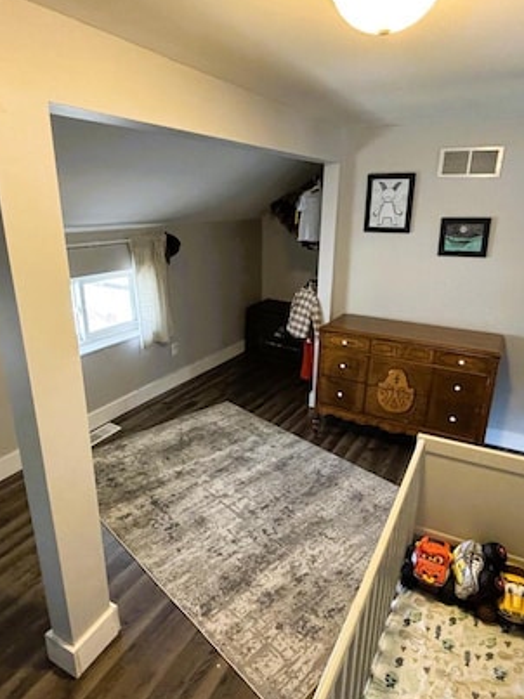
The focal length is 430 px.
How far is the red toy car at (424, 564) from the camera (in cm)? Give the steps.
Endpoints: (427, 535), (427, 591)
Real span ≈ 20.9 cm
Span in pixels = 591 - 535 = 56 px
Distance from the camera = focal length * real span / span in pixels = 430 * 20.9 / 56 = 160.5 cm
